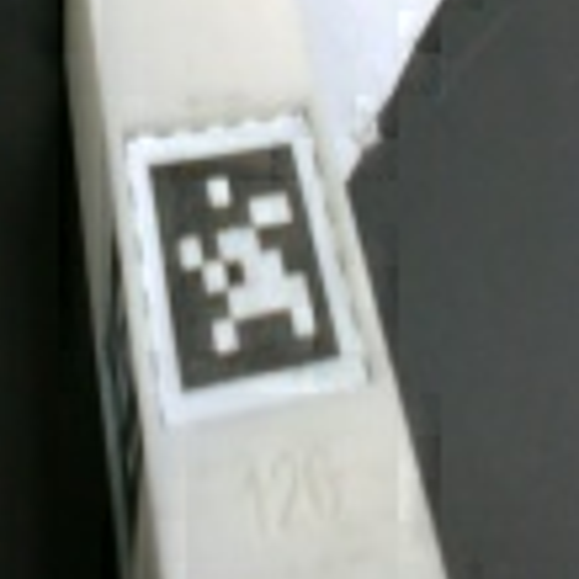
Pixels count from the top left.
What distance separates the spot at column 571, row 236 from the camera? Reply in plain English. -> I'd say 16.0 centimeters.
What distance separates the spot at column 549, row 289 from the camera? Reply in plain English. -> I'd say 15.4 centimeters.
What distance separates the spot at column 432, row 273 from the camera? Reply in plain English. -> I'd say 14.9 centimeters.
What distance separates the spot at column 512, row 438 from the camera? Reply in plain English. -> I'd say 14.1 centimeters.
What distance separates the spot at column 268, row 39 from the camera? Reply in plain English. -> I'd say 11.7 centimeters.
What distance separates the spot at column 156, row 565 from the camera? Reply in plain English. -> I'd say 8.7 centimeters.
